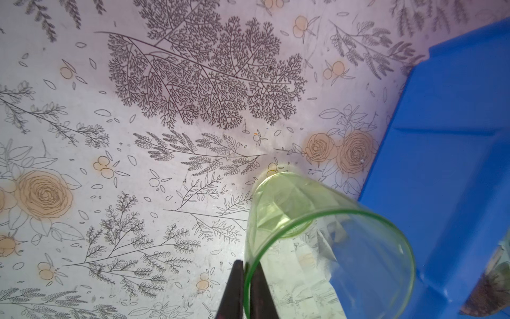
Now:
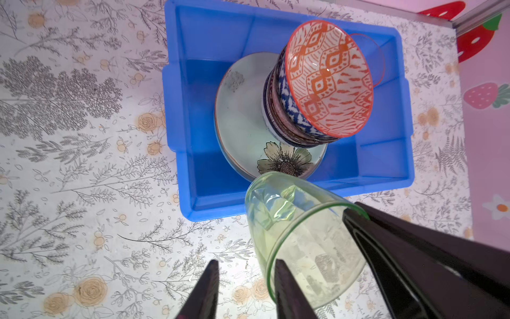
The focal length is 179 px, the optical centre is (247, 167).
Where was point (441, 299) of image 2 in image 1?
moved
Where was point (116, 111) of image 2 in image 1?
[286, 116]
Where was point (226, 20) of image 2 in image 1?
out of view
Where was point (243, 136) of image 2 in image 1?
hidden
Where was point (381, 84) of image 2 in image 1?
out of view
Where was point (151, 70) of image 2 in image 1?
[359, 62]
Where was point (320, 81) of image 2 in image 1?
out of view
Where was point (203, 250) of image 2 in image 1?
out of view
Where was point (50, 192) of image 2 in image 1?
[163, 207]
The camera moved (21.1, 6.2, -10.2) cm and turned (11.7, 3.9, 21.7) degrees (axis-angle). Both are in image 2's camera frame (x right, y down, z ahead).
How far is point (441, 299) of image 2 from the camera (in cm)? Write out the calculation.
Same point in image 1: it moved, so can't triangulate
Depth ≈ 7.5 cm
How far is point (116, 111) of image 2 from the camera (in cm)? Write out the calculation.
Same point in image 1: (286, 116)
Lens distortion: small
With the camera's turn undone = (286, 116) rotated by (-11.7, -3.9, -21.7) degrees = (259, 145)
Shift in x = 259 - 116 = 143 px
Pixels from centre = 259 - 247 = 12 px
Depth = (focal length · move right - pixels from centre · move ahead) / shift = (179 · 21.1 - 12 · (-10.2)) / 143 = (3776.9 - (-122.4)) / 143 = 3899.3 / 143 = 27.3 cm
